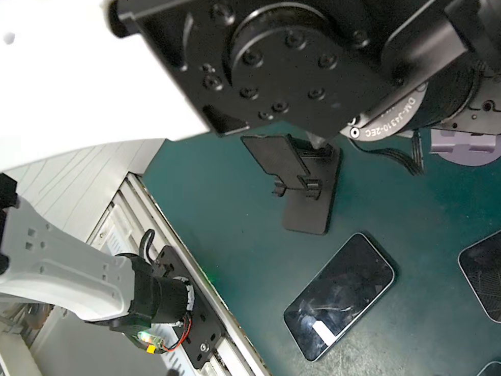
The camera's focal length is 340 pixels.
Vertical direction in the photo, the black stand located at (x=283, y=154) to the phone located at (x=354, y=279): down.
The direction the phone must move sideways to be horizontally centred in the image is left.
